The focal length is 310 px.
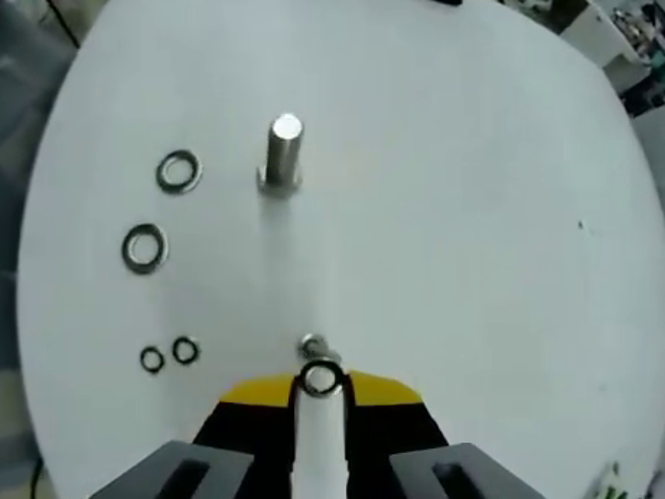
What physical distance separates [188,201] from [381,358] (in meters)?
0.172

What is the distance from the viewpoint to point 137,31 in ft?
0.702

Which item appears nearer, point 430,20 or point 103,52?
point 103,52

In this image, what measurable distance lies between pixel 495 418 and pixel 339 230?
21.3 cm

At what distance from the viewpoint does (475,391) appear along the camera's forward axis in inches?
8.27

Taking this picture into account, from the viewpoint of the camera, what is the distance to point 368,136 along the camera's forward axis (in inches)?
9.32

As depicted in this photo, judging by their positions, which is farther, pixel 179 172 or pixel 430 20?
pixel 430 20

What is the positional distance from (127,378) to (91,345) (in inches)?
1.41

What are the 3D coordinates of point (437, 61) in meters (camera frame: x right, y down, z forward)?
(0.123, -0.210, 0.284)

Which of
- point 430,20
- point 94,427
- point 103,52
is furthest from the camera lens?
point 430,20

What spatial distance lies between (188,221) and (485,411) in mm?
276

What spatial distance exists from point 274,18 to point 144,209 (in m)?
0.237

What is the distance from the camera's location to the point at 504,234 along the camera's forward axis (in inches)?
9.77

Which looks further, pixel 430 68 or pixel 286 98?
pixel 430 68

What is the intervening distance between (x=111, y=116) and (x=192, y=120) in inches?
3.11

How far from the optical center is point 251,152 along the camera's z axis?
0.211 meters

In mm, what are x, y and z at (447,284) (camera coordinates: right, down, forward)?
(89, 27, 223)

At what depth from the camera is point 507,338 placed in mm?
227

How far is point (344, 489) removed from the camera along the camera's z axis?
17.2 cm

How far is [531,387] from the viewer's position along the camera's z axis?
0.224 metres

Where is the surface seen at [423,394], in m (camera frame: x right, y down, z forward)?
(0.068, 0.106, 0.201)

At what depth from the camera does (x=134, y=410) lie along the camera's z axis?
0.504 ft

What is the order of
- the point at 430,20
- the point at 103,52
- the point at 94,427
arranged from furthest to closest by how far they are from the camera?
the point at 430,20 > the point at 103,52 > the point at 94,427
